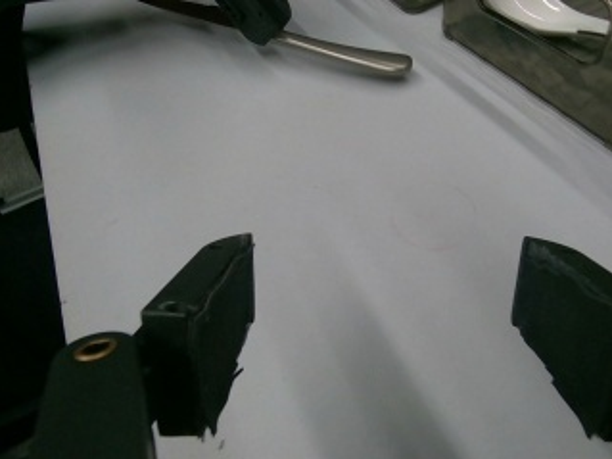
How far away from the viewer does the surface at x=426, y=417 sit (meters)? roughly 0.141 meters
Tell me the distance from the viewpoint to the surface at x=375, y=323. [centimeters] roughly 16.5 centimeters
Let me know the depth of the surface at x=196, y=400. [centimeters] roughly 6.9 centimeters
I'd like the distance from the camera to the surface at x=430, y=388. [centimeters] roughly 14.6 centimeters
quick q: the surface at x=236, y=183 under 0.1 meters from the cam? nope
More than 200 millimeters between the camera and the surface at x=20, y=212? yep
